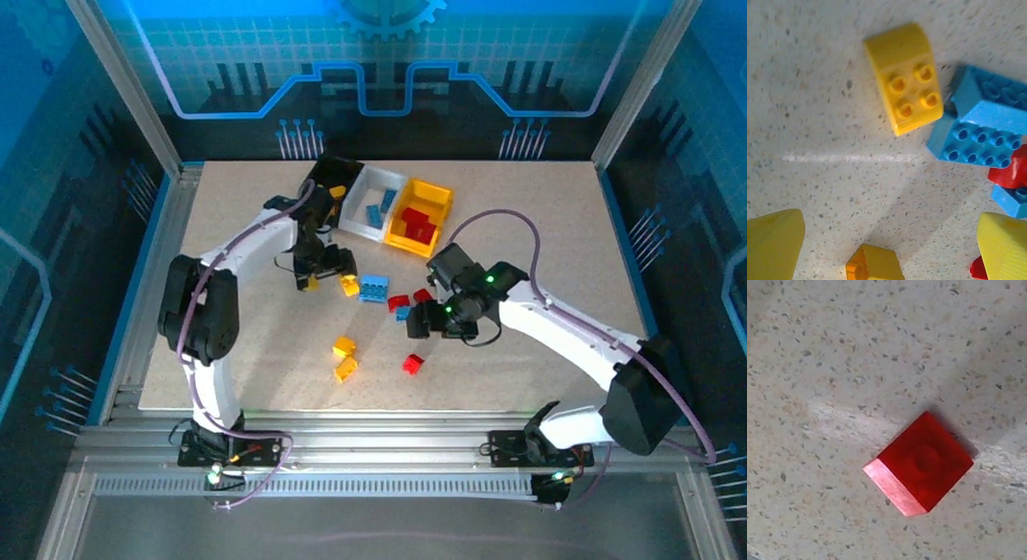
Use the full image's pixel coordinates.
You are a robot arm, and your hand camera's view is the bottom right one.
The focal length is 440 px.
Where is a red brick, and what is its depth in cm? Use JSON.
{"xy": [917, 463], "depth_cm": 18.7}
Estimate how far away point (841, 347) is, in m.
0.21
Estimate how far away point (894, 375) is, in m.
0.20
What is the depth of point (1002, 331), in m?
0.18
